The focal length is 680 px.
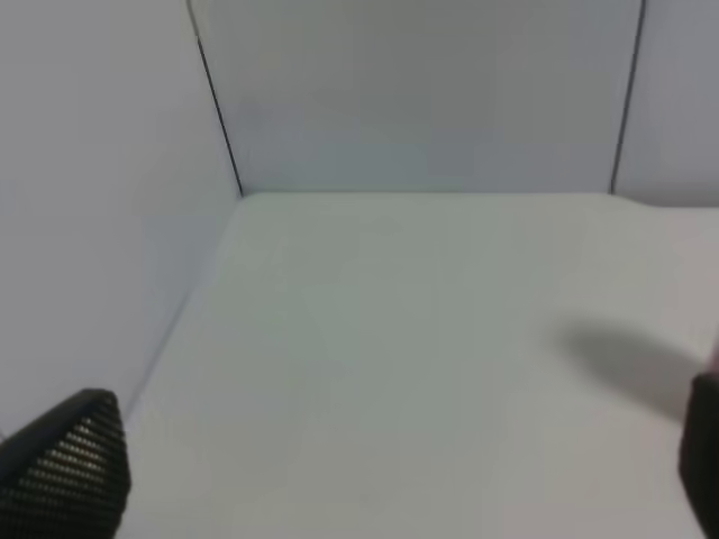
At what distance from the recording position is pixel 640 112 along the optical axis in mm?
650

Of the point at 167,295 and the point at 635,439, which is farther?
the point at 167,295

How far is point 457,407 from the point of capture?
512 millimetres

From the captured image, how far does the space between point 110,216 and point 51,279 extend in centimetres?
8.5

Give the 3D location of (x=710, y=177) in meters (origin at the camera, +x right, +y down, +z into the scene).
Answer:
(0.347, -0.087, 0.680)

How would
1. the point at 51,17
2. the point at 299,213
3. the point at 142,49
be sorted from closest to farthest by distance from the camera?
the point at 51,17, the point at 142,49, the point at 299,213

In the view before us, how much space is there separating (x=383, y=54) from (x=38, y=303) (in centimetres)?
38.6

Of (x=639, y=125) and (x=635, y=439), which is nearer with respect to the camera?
(x=635, y=439)

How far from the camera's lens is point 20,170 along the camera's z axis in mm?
432

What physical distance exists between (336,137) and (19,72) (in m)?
0.354

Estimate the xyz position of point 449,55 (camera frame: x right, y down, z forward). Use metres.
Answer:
(0.086, -0.198, 0.647)

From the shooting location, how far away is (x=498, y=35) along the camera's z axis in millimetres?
625

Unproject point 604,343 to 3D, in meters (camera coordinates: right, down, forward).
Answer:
(0.196, 0.061, 0.546)

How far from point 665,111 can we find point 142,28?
47.6 cm

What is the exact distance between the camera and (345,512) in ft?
1.492

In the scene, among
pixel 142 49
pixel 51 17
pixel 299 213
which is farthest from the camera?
pixel 299 213

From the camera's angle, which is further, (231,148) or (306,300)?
(231,148)

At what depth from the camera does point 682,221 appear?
66.5 cm

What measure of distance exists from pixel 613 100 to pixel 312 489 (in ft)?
1.465

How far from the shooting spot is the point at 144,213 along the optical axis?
583 mm

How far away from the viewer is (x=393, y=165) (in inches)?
29.04

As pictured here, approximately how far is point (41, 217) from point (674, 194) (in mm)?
585

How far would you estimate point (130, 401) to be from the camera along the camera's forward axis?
1.849ft
